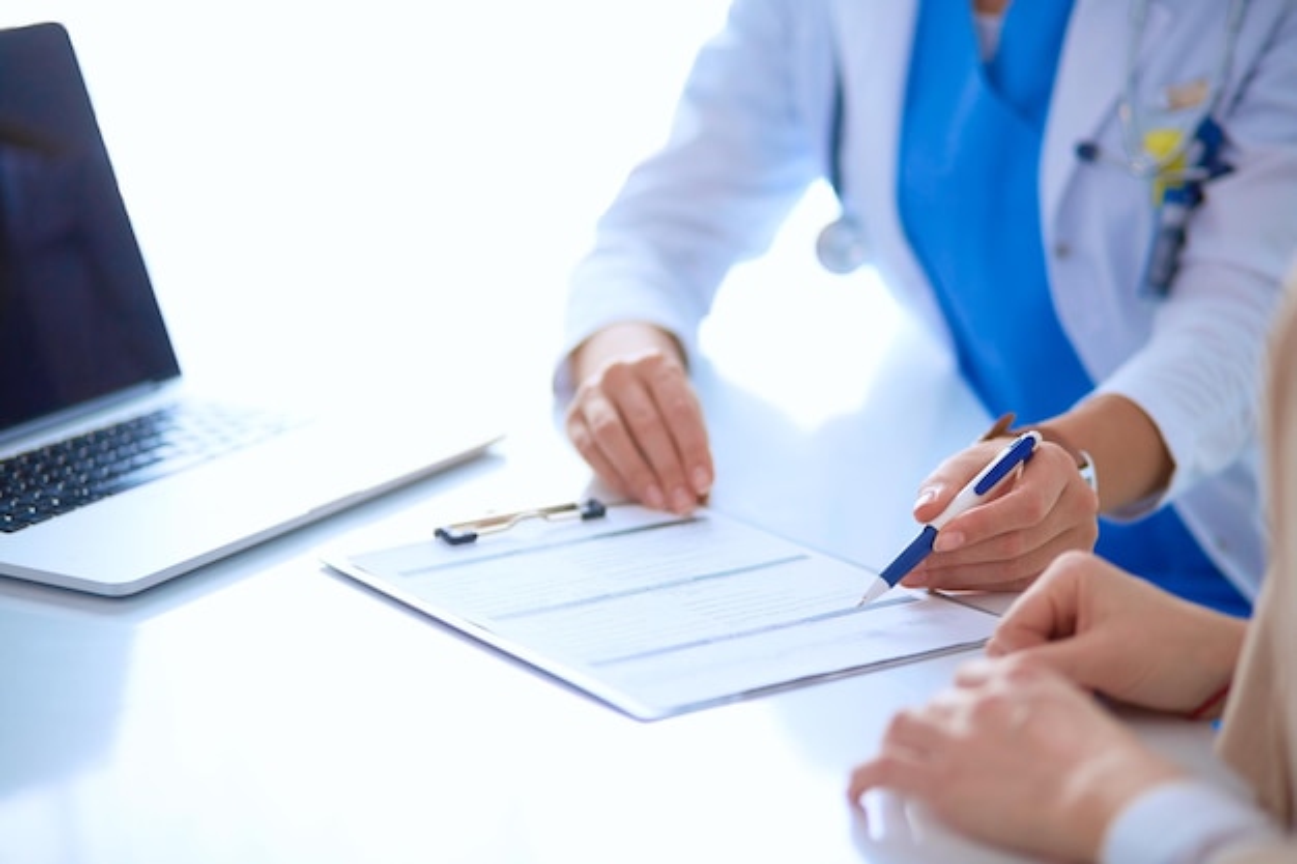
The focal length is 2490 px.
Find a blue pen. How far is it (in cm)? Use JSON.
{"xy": [954, 510], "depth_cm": 127.6}
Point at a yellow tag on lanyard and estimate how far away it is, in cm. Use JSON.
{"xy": [1163, 152], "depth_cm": 164.8}
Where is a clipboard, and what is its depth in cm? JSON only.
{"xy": [664, 601], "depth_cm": 126.7}
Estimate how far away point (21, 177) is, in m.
1.55
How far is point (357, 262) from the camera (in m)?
2.17
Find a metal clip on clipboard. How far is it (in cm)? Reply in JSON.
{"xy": [516, 516], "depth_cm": 139.3}
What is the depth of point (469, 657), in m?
1.23
